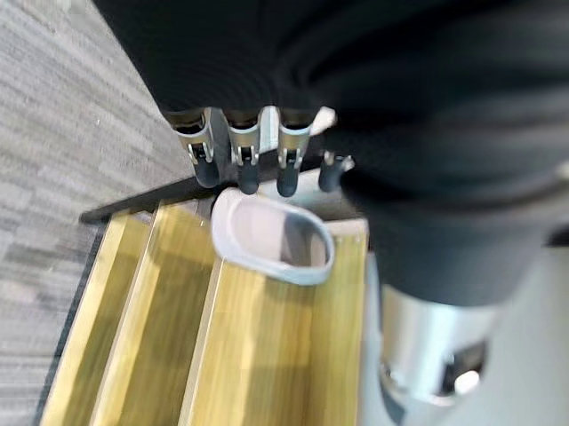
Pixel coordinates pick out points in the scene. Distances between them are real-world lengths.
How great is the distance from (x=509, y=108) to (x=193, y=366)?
30.4 centimetres

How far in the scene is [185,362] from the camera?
43.1cm

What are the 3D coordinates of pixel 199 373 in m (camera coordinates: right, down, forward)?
(-0.089, 0.139, 0.269)

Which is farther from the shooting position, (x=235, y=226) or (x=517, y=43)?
(x=235, y=226)

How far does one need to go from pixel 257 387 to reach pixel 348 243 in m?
0.237

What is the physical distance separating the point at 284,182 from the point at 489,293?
0.124 m

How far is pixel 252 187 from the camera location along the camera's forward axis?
18.5 cm

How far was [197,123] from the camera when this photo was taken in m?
0.111

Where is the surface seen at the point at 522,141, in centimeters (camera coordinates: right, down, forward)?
(3.6, -1.4, 4.3)

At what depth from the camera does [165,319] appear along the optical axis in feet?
1.347

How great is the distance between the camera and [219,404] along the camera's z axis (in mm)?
285

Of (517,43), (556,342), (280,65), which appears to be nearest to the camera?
(517,43)

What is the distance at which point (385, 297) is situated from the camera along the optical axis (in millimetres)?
70

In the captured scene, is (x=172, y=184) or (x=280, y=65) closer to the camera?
(x=280, y=65)

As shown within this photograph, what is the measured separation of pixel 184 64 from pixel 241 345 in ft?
0.991

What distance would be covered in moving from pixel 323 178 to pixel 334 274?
30.7cm

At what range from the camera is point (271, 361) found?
13.75 inches

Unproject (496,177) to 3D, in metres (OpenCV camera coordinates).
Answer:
(0.034, -0.009, 0.046)

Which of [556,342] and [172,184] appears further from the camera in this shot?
[172,184]

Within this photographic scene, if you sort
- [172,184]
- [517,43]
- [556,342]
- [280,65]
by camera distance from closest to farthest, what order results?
[517,43], [280,65], [556,342], [172,184]

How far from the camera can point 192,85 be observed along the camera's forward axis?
71mm

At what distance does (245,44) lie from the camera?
0.055m

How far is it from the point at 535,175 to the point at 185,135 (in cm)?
12.1
